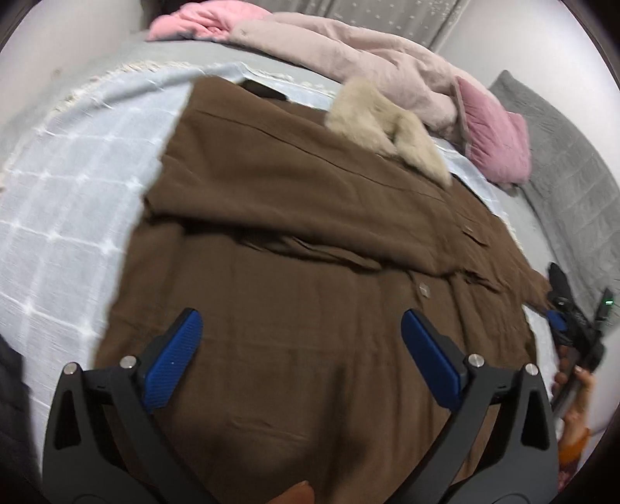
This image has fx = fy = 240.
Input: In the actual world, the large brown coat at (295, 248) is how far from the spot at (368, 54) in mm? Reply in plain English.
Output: The large brown coat at (295, 248) and the spot at (368, 54) are 704 mm apart.
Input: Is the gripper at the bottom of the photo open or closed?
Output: The gripper is open.
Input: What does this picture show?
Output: A brown coat with a fluffy beige collar lies partly folded on a light patterned cloth, with pink and beige fabrics behind it and black gripper jaws with blue pads in front.
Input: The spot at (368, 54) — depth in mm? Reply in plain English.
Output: From the look of it, the spot at (368, 54) is 520 mm from the camera.
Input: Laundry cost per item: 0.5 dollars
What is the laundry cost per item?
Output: 0.5 dollars
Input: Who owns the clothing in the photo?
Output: Can't tell from the photo.
